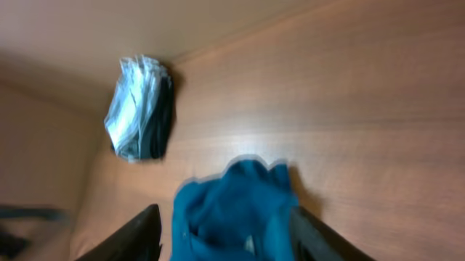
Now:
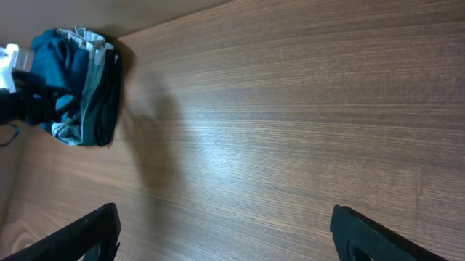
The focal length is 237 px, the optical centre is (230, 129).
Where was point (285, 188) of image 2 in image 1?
[338, 196]
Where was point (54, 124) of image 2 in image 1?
[117, 142]
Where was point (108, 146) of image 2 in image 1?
[161, 158]
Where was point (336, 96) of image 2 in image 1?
[389, 98]
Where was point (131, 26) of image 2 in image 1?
[183, 53]
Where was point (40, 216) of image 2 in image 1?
[101, 226]
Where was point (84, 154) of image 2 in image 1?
[140, 168]
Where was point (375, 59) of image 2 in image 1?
[431, 55]
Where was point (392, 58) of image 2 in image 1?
[453, 52]
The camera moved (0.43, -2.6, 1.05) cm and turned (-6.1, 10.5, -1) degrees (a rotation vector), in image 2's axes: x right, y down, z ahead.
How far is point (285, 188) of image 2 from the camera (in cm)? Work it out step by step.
Same point in image 1: (338, 196)
Lens distortion: small
Corrected for the turn = (338, 196) rotated by (6.1, -10.5, 1) degrees = (286, 168)
Parallax in y = 168 - 188 = -20 px
Pixels from centre = 168 - 129 = 39 px
Depth = (focal length · move down - pixels from centre · move ahead) / parallax = (237 · (-2.6) - 39 · 1.05) / (-20) = (-616.2 - 40.95) / (-20) = -657.15 / (-20) = 32.9 cm
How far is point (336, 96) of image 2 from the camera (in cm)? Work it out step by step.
Same point in image 1: (389, 98)
Lens distortion: small
Corrected for the turn = (389, 98) rotated by (6.1, -10.5, 1) degrees = (335, 78)
Parallax in y = 78 - 96 = -18 px
Pixels from centre = 78 - 129 = -51 px
Depth = (focal length · move down - pixels from centre · move ahead) / parallax = (237 · (-2.6) - (-51) · 1.05) / (-18) = (-616.2 - (-53.55)) / (-18) = -562.65 / (-18) = 31.3 cm
